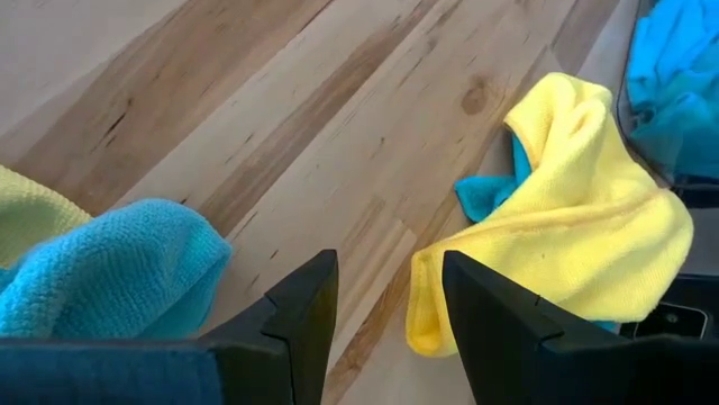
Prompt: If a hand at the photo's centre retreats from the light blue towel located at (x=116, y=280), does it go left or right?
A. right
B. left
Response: A.

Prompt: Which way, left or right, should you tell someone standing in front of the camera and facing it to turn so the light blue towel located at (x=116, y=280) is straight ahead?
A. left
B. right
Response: B.

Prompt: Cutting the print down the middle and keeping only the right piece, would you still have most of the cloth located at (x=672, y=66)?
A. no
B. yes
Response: B.

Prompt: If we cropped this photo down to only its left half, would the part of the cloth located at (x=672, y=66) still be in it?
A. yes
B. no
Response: B.

